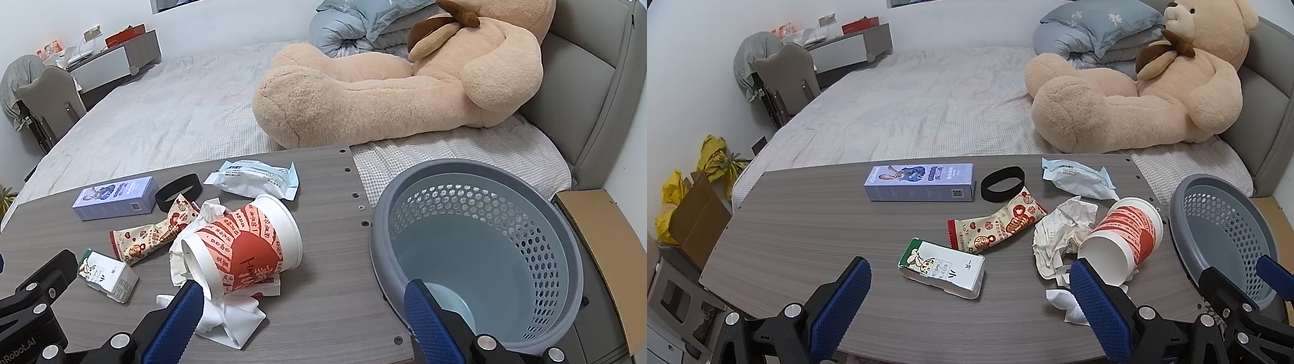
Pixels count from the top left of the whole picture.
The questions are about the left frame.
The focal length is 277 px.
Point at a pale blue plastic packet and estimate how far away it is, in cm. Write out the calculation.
Location: (253, 176)
Edges: (209, 174), (298, 184)
Apparent span = sqrt((298 - 209)**2 + (184 - 174)**2) = 90 px
True span ~ 11.1 cm
Depth = focal length * true span / apparent span = 277 * 11.1 / 90 = 34.2 cm
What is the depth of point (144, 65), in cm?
129.8
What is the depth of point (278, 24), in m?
1.441
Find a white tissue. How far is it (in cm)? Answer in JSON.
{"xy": [231, 319], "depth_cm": 20.0}
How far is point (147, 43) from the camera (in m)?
1.278
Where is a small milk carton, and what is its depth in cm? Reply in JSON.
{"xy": [109, 276], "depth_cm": 23.3}
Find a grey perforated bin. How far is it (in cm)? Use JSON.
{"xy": [482, 250], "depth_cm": 37.3}
